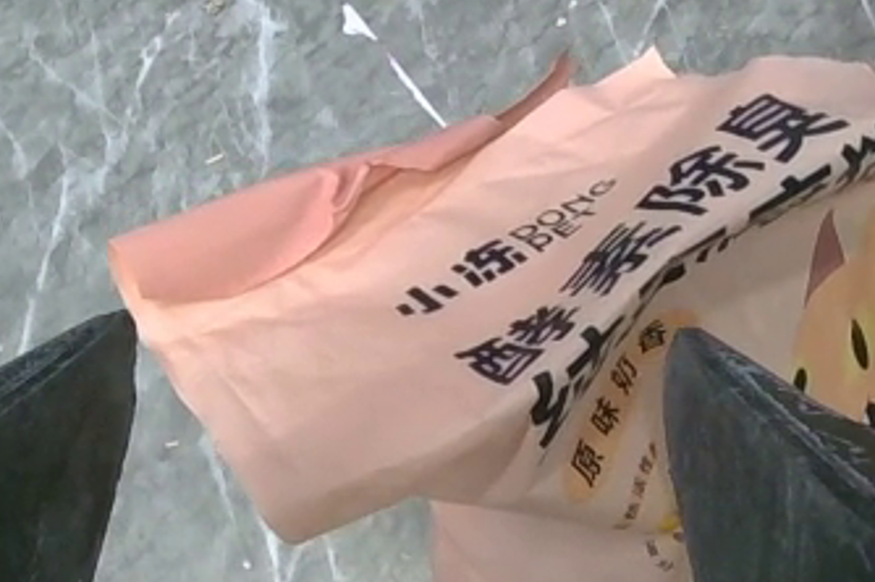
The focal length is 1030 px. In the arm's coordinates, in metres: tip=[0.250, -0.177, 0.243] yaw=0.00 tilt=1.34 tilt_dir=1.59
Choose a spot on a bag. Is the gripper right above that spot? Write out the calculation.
Bag: pixel (433, 318)
Where the gripper would land: (432, 428)
Error right in the picture ≈ -0.002 m
Error up in the picture ≈ 0.029 m
Picture right, in the arm's axes = (cos(yaw), sin(yaw)) = (cos(0.00), sin(0.00)) = (1.000, 0.000)
Picture up, in the arm's axes = (-sin(yaw), cos(yaw)) = (0.000, 1.000)
Move = error right × picture right + error up × picture up = -0.002 × (1.000, 0.000) + 0.029 × (0.000, 1.000) = (-0.002, 0.029) m
New position = tip + move = (0.250, -0.177) + (-0.002, 0.029) = (0.248, -0.148) m
Length of the move = √((-0.002)² + 0.029²) = 0.029 m
Lined up (within 0.02 m)? 0.029 ≥ 0.02, so no
